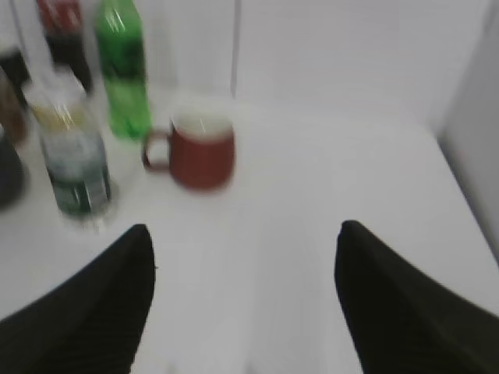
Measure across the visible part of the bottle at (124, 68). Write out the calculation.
Physical size ≈ 5.4 cm
Endpoints: (102, 71), (145, 67)
Size in the image = √((145 − 102)² + (71 − 67)²) = 43 px
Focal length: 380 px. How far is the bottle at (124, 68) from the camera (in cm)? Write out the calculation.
Distance from the camera = focal length × physical size ÷ size in the image = 380 × 5.4 ÷ 43 = 47.7 cm
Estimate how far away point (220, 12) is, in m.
0.601
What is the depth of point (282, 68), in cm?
63.5
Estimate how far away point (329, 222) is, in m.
0.453
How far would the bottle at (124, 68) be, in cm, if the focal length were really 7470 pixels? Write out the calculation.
Distance from the camera = focal length × physical size ÷ size in the image = 7470 × 5.4 ÷ 43 = 938.1 cm
